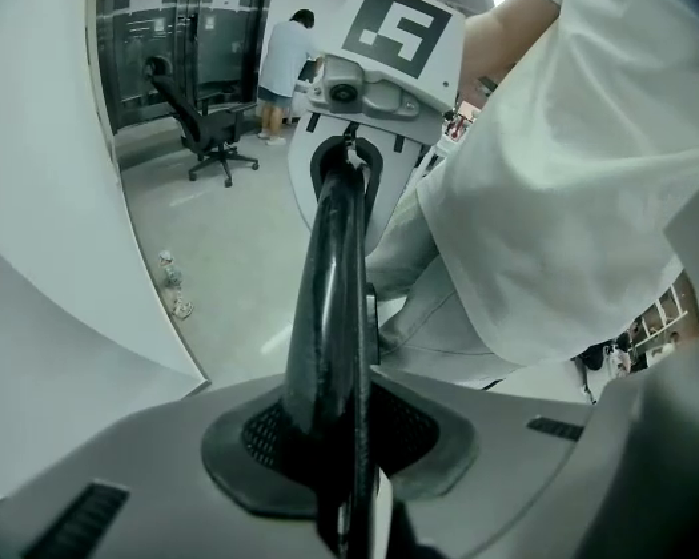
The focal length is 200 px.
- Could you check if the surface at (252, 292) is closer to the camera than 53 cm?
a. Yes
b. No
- b.
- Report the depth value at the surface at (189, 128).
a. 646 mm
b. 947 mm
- b.
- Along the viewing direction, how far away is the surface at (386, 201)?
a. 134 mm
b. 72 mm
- a.
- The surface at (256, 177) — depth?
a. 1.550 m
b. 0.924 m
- a.
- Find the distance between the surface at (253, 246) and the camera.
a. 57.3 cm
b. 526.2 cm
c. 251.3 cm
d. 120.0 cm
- d.
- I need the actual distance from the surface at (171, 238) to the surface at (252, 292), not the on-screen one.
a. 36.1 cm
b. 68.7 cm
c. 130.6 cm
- b.
